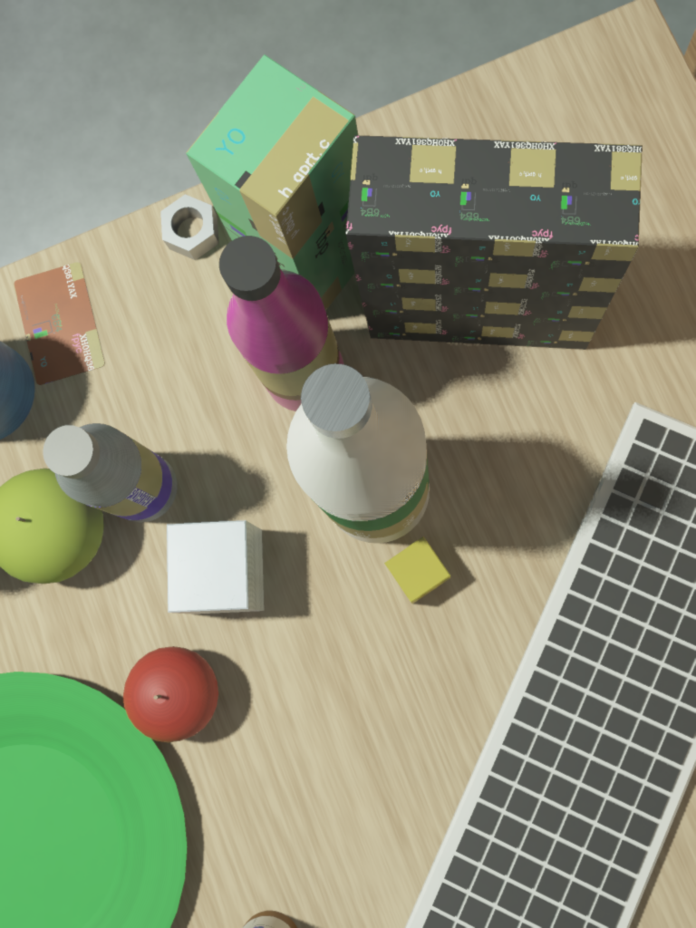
Looking through the camera, the point at (341, 218) is about 0.674 m away.
The estimated depth of the card seen at (59, 323) from the camera is 0.791 m.
Measured from the camera, the box seen at (491, 237) is 0.560 m away.
From the lens, the point at (283, 467) is about 0.759 m away.
The straight-line distance between the point at (146, 845) and the box seen at (491, 237) is 0.465 m.
The estimated depth of the point at (686, 662) from the camera is 0.696 m.
Judging by eye, the bottle seen at (111, 471) is 0.639 m from the camera.
